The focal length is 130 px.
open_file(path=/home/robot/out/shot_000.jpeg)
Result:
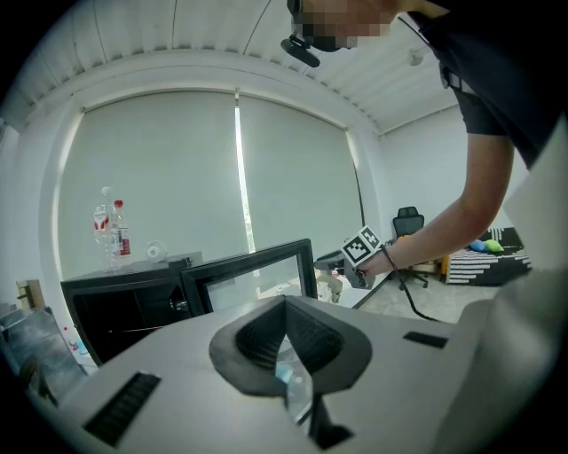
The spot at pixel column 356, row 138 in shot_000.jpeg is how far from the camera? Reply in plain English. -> Looks like 1.7 meters.
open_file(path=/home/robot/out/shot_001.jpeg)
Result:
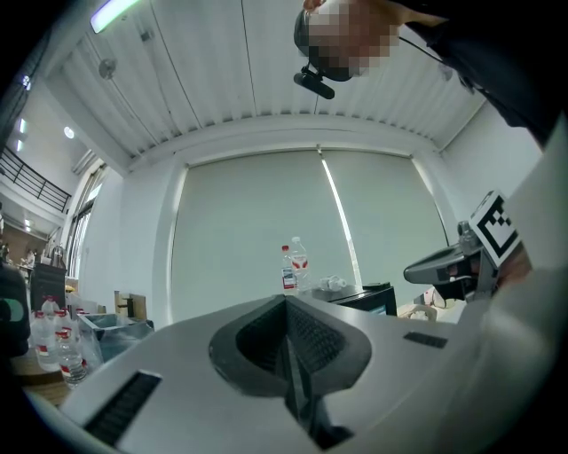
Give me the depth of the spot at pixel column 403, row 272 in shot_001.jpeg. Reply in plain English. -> 1.0 meters.
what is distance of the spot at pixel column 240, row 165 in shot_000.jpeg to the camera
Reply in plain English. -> Looks like 1.0 meters.
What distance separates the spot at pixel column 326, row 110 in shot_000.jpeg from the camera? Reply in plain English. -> Roughly 1.5 meters from the viewpoint.
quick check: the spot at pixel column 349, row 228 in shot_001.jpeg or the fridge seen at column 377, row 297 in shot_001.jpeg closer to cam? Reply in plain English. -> That's the fridge seen at column 377, row 297 in shot_001.jpeg.
